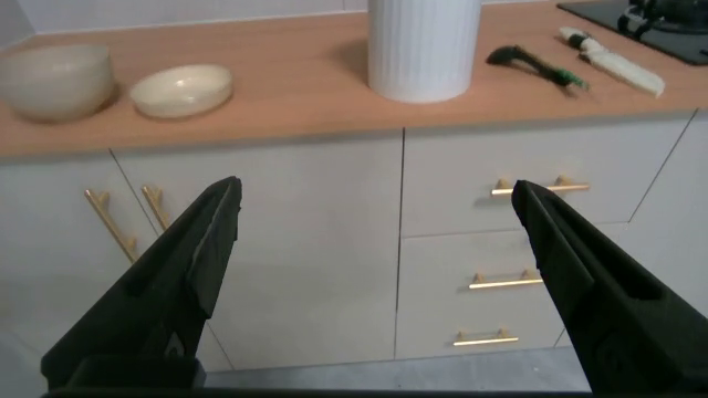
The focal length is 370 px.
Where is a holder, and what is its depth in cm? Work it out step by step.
Location: (424, 46)
Edge pixels: (368, 51), (474, 51)
Size in pixels = 474 - 368 = 106 px
Physical size ≈ 13.4 cm
Depth = focal length · physical size / size in pixels = 370 · 13.4 / 106 = 46.8 cm
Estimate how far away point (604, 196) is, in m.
0.584
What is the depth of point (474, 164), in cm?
52.2
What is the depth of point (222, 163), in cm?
49.5
